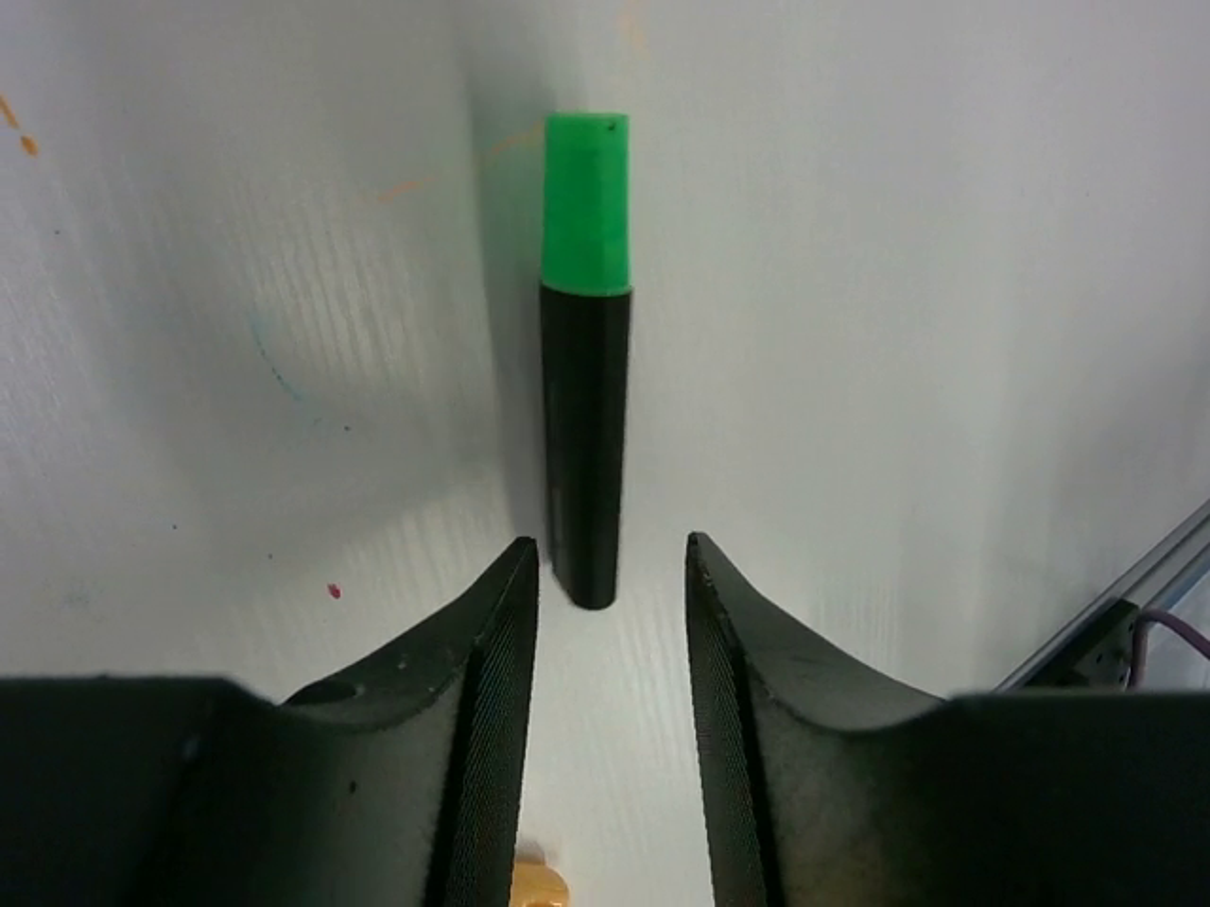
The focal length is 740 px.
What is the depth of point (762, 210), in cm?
19.4
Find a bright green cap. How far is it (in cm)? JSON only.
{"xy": [587, 246], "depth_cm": 14.2}
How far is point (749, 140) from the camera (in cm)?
18.5
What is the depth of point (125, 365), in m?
0.123
